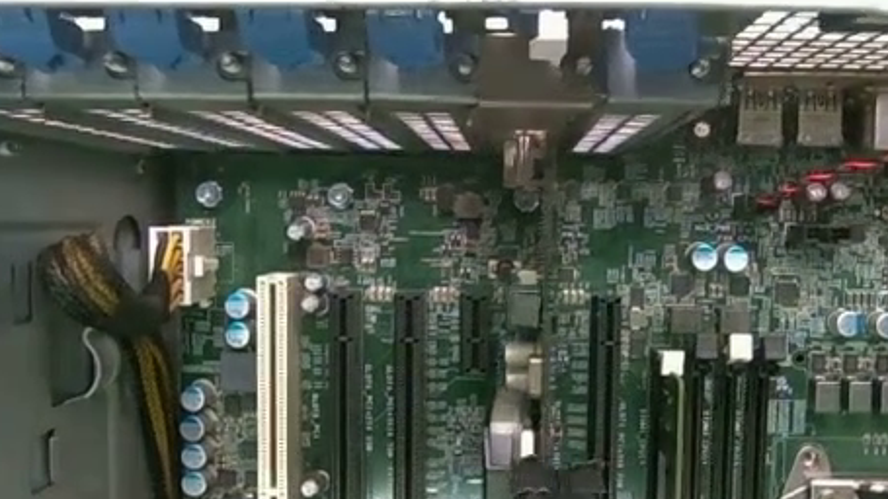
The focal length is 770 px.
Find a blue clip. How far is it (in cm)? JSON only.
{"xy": [164, 38], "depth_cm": 12.2}
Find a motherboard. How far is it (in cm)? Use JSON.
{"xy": [807, 377], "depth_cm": 24.4}
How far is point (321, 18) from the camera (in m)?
0.13
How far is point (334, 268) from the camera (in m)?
0.24
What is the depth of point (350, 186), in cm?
24.2
